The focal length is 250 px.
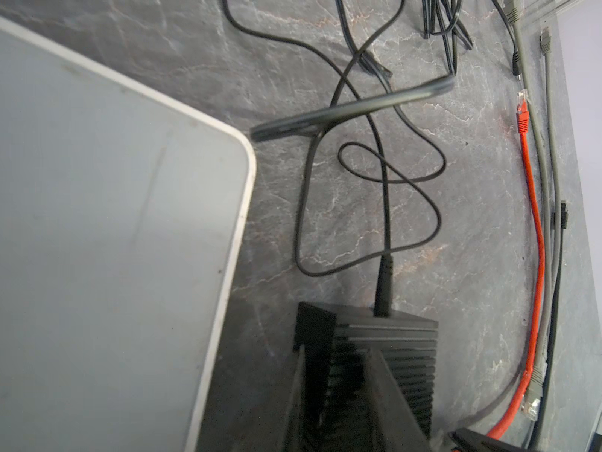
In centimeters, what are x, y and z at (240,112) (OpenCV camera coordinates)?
(-2.4, -4.4, 10.8)

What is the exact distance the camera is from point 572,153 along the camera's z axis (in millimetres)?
420

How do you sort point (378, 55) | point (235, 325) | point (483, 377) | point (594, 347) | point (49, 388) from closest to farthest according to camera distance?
1. point (49, 388)
2. point (235, 325)
3. point (378, 55)
4. point (483, 377)
5. point (594, 347)

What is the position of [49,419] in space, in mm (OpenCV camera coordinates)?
(-64, 46, 73)

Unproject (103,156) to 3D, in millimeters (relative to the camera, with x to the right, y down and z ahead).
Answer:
(-57, -19, 81)

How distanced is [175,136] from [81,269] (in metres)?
0.045

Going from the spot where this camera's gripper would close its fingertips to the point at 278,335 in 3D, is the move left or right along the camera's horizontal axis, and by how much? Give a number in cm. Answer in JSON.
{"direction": "left", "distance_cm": 1.9}

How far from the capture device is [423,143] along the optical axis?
17.2 centimetres

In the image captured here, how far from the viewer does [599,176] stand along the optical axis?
1.409 feet

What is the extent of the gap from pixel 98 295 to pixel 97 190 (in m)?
0.028

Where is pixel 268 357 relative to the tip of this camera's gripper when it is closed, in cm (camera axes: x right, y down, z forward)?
(-2.2, 0.1, 1.2)

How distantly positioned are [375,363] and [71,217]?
97 millimetres

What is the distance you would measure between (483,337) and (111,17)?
0.278 meters

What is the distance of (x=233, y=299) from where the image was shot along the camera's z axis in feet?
0.332

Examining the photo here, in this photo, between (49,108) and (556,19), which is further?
(556,19)

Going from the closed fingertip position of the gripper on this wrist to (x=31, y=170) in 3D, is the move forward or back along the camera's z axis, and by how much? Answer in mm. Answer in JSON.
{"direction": "back", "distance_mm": 21}

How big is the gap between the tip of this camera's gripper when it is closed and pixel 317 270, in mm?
40

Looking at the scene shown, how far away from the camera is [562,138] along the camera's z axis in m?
0.390

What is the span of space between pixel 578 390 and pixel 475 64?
430 mm

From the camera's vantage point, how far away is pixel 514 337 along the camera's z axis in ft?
0.729

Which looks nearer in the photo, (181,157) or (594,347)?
(181,157)

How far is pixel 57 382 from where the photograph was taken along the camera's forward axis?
0.074 m

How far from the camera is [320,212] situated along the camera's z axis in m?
0.124

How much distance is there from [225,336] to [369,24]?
0.179 m

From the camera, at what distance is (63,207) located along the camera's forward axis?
0.076m

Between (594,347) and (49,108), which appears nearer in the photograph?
(49,108)

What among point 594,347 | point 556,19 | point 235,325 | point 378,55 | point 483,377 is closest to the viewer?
point 235,325
